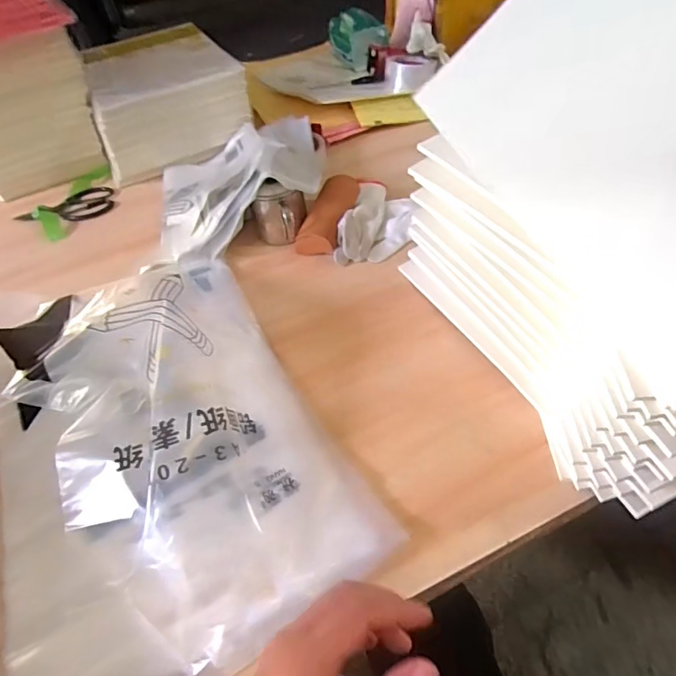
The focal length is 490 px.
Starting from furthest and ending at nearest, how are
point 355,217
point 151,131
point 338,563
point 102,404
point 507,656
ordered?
point 507,656, point 151,131, point 355,217, point 102,404, point 338,563

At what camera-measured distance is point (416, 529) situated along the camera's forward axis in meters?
0.463

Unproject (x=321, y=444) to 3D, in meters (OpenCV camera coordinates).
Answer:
(-0.018, 0.113, 0.523)

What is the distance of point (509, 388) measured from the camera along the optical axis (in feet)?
1.795

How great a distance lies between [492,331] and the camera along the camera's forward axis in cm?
56.5

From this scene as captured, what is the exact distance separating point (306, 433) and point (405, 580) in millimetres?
176

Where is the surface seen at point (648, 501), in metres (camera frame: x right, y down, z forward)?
(0.265, 0.140, 0.421)

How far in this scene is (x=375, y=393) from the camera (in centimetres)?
55.8

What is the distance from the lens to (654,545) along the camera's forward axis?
110.3cm

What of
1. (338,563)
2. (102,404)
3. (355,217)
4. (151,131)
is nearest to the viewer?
(338,563)

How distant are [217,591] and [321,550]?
0.313 ft

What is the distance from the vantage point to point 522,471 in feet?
1.605

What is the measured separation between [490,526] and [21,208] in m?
0.971

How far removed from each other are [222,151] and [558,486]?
77.9 cm

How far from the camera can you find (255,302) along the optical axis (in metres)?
0.675

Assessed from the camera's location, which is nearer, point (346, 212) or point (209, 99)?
point (346, 212)

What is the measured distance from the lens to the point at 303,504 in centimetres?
47.7

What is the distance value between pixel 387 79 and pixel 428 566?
939mm

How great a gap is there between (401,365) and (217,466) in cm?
23.6

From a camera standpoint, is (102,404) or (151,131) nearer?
(102,404)

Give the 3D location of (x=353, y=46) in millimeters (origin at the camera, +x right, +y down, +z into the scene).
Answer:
(33, -630, 1063)

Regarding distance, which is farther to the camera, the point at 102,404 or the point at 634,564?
the point at 634,564

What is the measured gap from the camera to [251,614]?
1.369 ft
